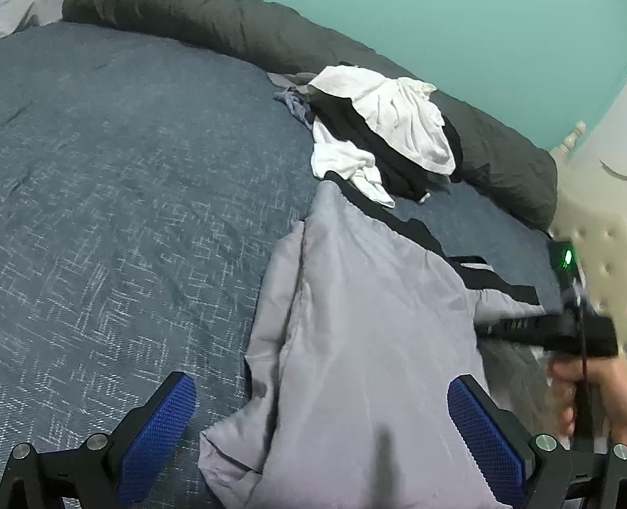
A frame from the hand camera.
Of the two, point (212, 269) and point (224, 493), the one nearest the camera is point (224, 493).
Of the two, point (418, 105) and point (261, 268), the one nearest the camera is point (261, 268).
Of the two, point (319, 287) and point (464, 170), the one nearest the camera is point (319, 287).
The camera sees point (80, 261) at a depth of 166 millimeters.
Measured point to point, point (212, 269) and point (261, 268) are 41 millimeters apart.
